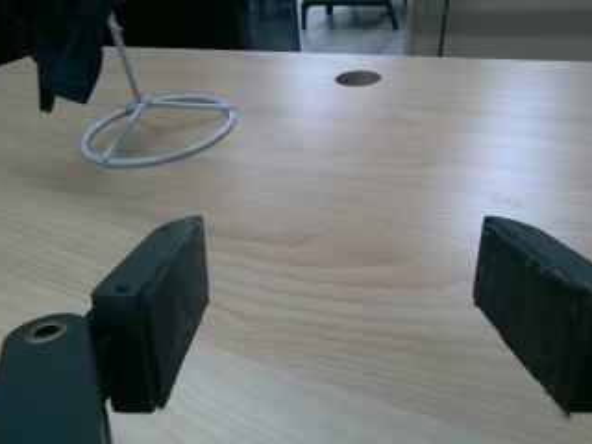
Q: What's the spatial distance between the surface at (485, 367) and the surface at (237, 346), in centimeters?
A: 10.5 cm
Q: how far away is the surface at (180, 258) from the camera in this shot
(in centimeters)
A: 8.6 cm
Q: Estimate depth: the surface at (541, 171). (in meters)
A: 0.261 m
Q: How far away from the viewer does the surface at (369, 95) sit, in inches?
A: 15.3 in
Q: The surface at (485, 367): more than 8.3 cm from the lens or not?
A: yes
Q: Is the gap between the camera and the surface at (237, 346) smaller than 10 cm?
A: no
